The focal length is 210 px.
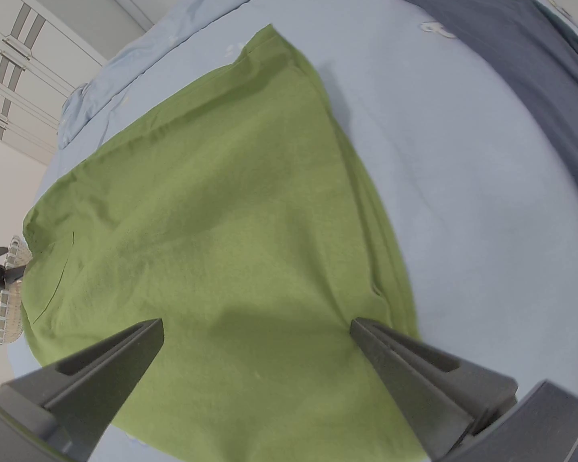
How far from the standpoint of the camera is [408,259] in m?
0.09

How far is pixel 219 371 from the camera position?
9.3cm

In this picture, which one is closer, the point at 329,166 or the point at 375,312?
the point at 375,312

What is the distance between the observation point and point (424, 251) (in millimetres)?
89

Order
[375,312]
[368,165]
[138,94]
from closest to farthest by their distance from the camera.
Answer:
1. [375,312]
2. [368,165]
3. [138,94]

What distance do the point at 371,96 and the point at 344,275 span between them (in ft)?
0.38

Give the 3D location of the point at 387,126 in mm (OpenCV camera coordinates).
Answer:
(61, -61, 112)

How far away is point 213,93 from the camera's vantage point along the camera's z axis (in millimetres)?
122

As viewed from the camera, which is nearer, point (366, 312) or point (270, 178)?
point (366, 312)

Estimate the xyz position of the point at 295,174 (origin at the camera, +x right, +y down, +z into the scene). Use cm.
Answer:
(0.4, -3.1, 11.1)

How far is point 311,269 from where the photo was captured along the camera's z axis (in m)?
0.10

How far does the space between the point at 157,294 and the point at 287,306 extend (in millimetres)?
80

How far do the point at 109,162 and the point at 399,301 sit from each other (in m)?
0.24

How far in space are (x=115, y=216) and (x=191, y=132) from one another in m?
0.10

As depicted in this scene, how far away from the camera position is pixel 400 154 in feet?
0.34

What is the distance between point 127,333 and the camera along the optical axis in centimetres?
6.2

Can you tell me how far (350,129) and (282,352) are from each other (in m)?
0.13

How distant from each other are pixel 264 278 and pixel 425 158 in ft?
0.34

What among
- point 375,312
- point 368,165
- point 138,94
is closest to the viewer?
point 375,312

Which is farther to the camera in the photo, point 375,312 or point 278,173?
point 278,173

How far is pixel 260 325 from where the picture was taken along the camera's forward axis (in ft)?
0.31

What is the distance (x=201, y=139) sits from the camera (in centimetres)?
12.9

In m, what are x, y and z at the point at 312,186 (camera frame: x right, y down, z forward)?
(0.013, -0.024, 0.110)
